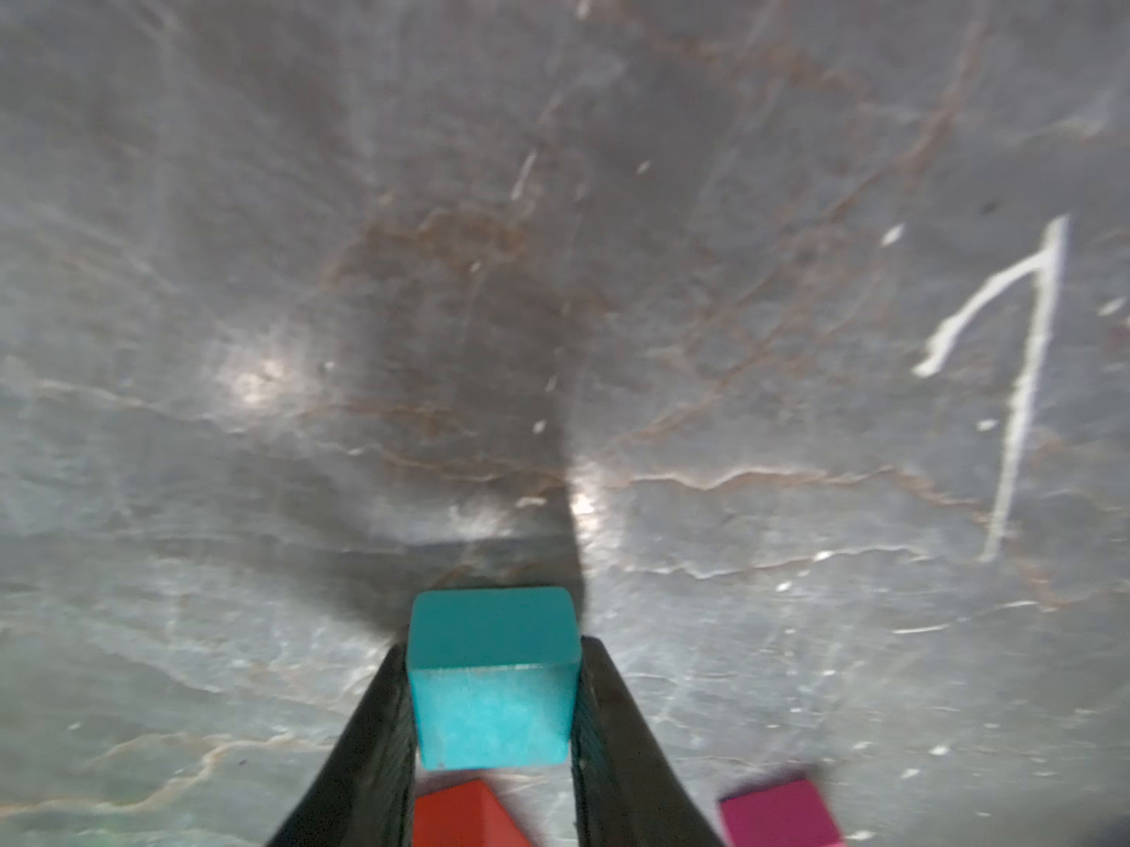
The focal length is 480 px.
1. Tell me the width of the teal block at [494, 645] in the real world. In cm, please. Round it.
3 cm
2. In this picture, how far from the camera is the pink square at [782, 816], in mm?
134 mm
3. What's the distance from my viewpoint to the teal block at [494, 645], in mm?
81 mm
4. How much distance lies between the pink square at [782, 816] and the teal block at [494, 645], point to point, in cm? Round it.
12 cm
